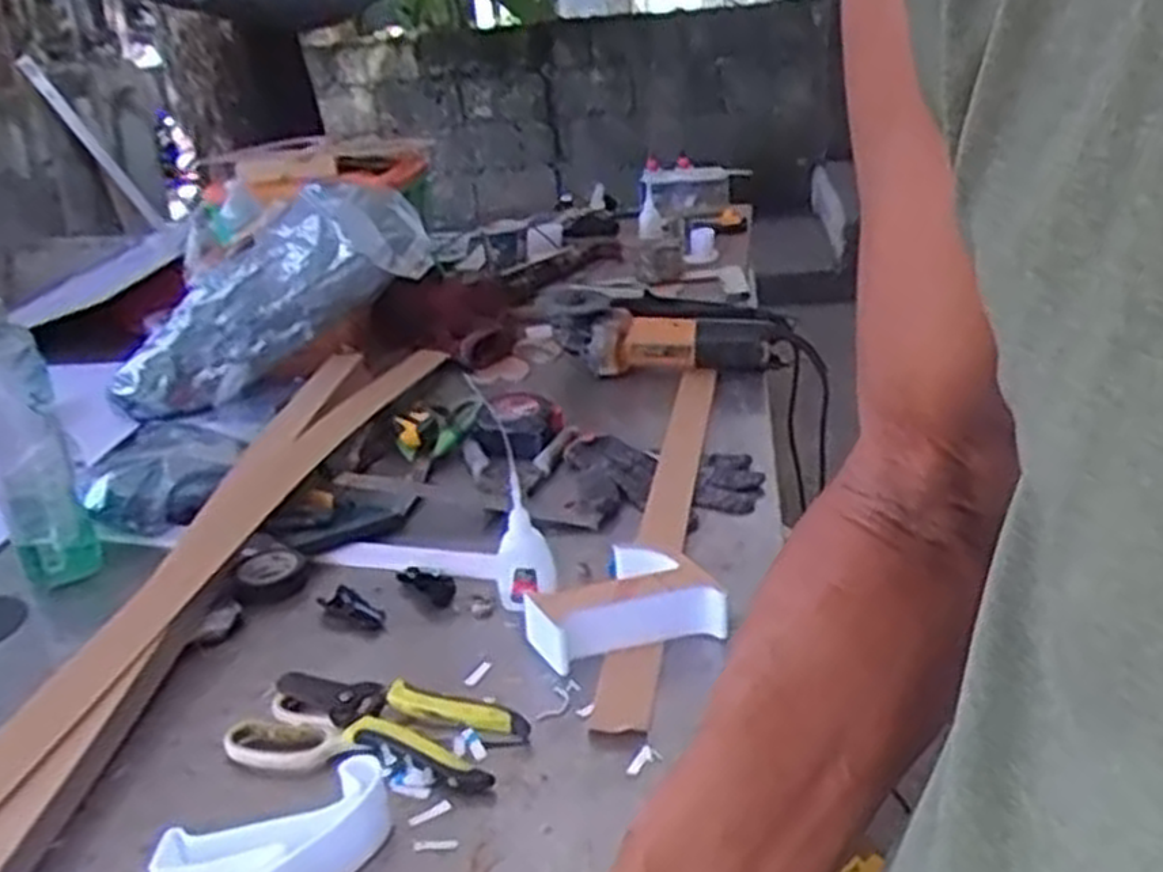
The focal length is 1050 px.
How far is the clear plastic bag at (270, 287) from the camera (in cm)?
121.6
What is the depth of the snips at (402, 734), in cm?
67.7
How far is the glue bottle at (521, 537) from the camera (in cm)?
79.1
